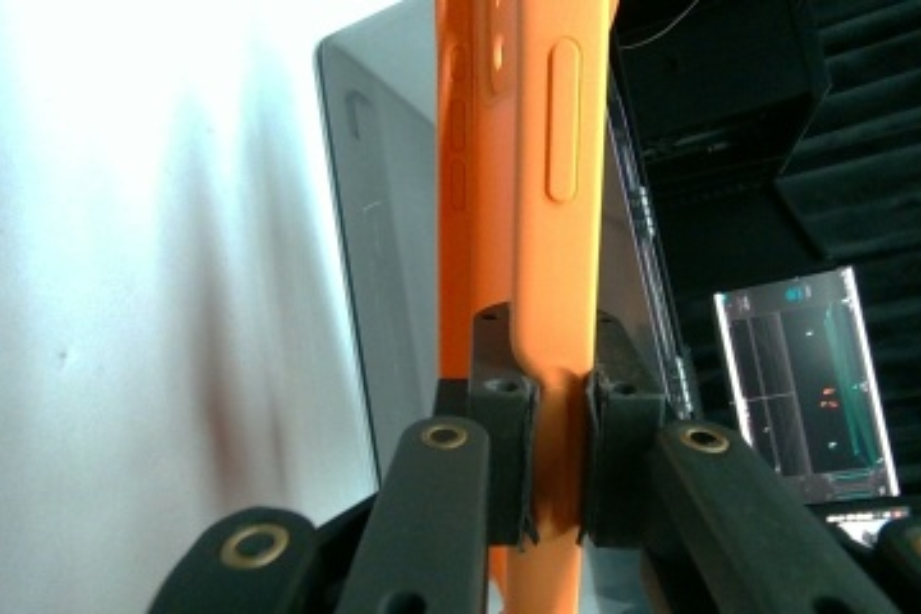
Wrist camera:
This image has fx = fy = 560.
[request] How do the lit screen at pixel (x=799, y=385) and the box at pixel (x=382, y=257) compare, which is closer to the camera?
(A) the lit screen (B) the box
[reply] (B) the box
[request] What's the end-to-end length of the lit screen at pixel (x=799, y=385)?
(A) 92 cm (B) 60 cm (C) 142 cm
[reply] (B) 60 cm
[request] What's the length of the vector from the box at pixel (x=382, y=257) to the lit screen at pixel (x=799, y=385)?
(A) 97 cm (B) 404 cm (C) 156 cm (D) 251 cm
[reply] (C) 156 cm
